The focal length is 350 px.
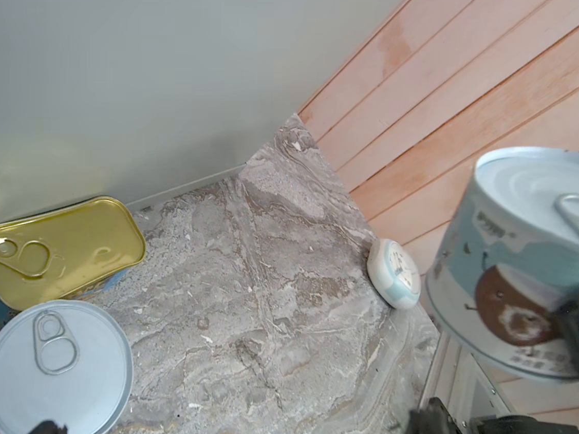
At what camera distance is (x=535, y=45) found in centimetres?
57.6

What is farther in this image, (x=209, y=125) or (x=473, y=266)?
(x=209, y=125)

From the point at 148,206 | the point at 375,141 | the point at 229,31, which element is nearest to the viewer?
the point at 229,31

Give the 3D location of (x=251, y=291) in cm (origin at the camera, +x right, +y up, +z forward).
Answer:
(-4.3, -7.7, 37.1)

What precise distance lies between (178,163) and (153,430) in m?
0.20

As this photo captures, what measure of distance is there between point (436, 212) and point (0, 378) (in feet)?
2.22

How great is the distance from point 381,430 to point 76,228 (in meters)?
0.39

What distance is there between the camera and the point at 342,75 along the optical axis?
0.70m

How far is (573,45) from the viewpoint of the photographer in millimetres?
560

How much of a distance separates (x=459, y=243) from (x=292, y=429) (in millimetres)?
249

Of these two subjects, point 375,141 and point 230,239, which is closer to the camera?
point 230,239

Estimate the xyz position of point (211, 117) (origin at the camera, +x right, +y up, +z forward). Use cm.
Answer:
(-6.1, 7.0, 25.9)

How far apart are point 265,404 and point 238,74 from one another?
26.7 centimetres

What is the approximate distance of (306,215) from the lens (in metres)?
0.52

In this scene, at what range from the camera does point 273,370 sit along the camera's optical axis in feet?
1.12

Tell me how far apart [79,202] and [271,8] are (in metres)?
0.17

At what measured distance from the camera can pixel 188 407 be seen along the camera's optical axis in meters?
0.26

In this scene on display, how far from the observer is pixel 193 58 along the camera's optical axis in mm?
183

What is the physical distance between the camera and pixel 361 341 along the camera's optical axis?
1.538ft

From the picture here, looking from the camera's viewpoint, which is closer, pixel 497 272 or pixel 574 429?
pixel 497 272

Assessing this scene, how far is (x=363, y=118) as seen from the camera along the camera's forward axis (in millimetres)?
701

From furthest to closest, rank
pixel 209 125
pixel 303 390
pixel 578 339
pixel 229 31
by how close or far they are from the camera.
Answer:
1. pixel 303 390
2. pixel 209 125
3. pixel 229 31
4. pixel 578 339

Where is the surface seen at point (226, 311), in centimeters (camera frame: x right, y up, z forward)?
(-6.4, -8.8, 33.4)
